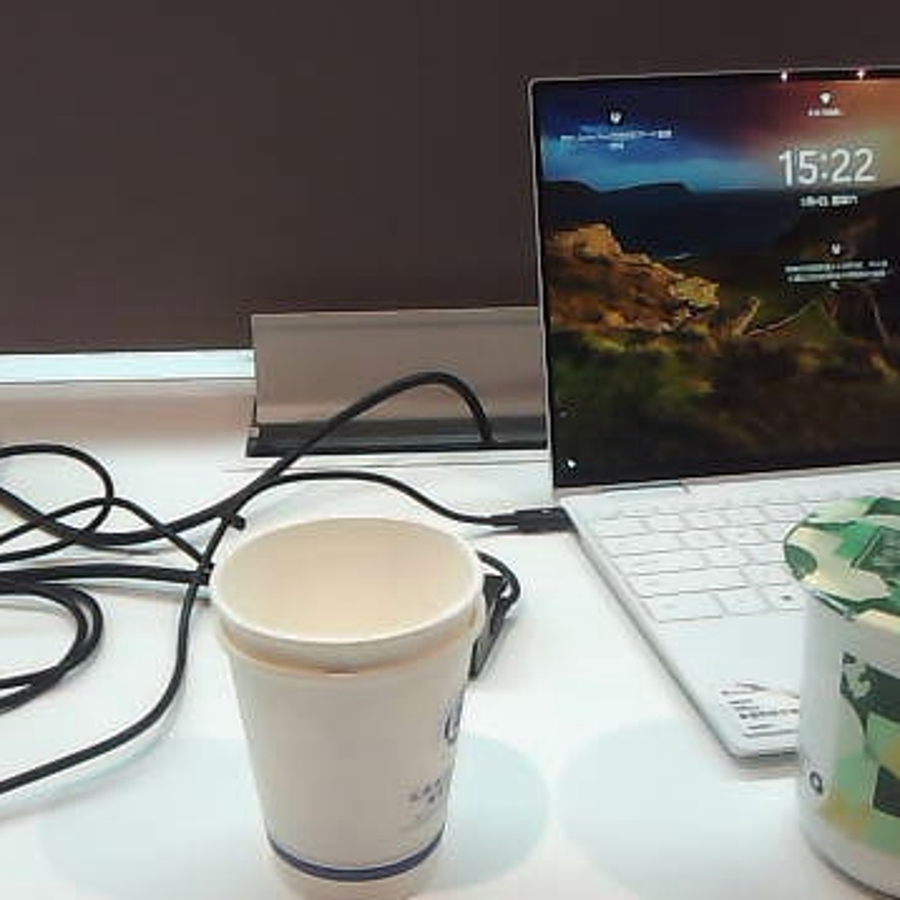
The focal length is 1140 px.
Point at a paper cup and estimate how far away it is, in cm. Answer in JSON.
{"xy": [348, 702], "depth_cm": 28.4}
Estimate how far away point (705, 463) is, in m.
0.569
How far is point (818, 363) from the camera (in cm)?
57.2
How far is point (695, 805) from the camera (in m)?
0.362
